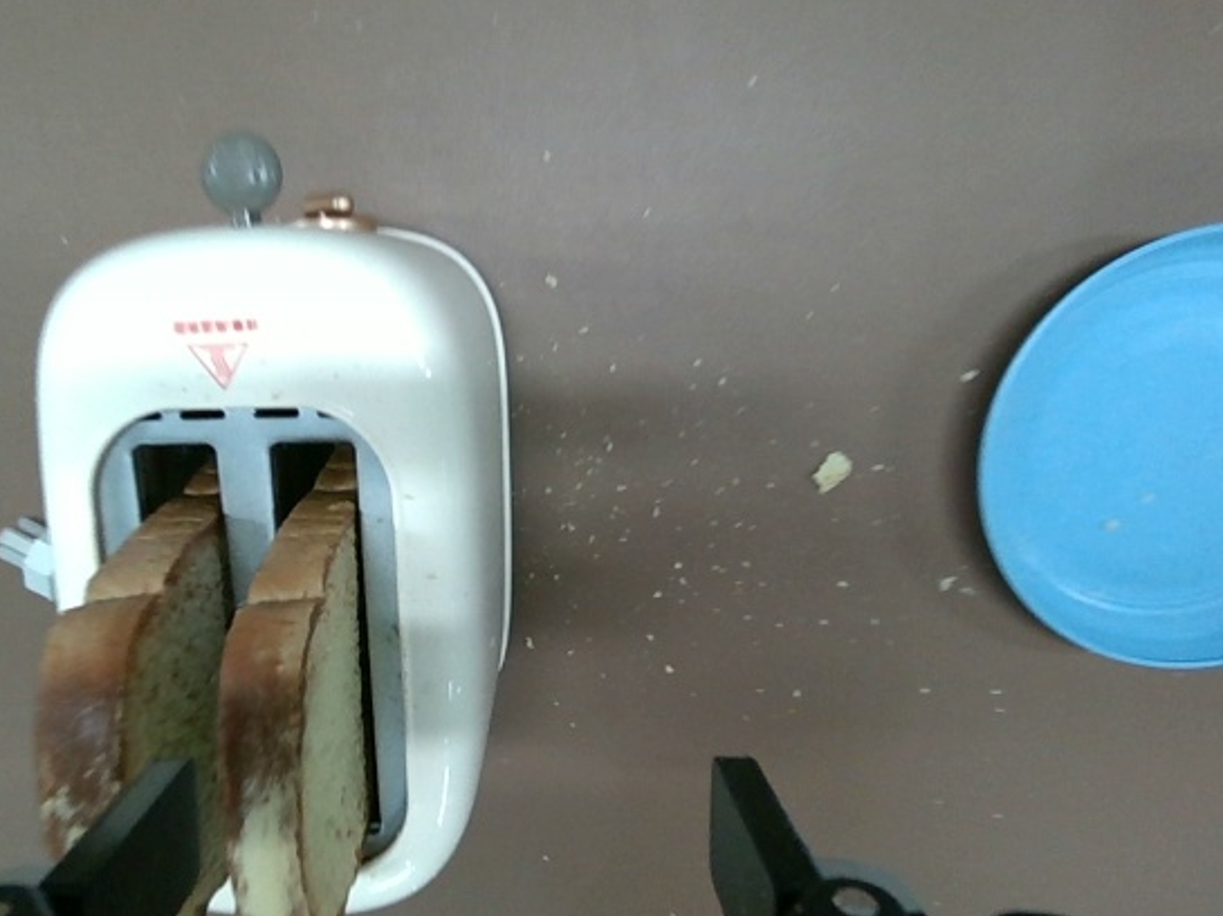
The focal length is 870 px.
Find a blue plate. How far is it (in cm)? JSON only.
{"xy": [1100, 459], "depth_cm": 39.2}
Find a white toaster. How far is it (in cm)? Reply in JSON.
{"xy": [259, 346], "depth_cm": 24.3}
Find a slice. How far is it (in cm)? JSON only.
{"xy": [129, 694], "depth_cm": 19.9}
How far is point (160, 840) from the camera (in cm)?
13.5
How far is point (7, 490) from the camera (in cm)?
42.4
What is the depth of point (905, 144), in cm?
37.8
